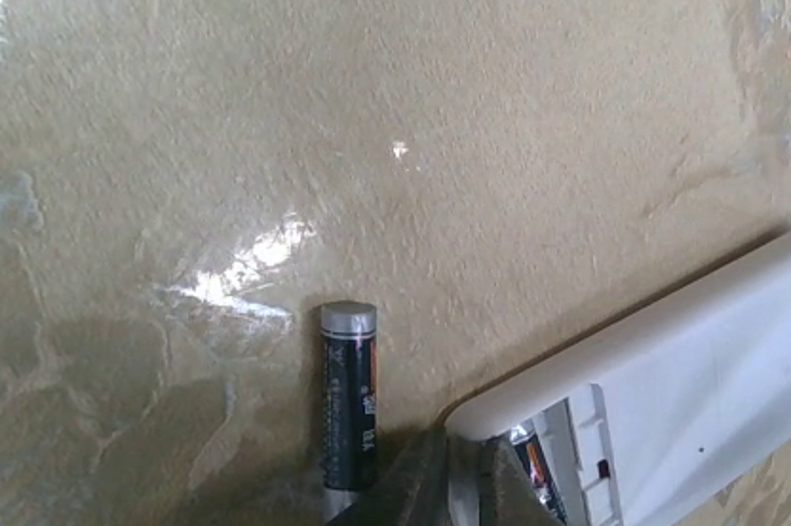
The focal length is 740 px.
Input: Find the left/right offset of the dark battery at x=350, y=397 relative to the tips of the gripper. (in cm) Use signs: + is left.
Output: +1.9
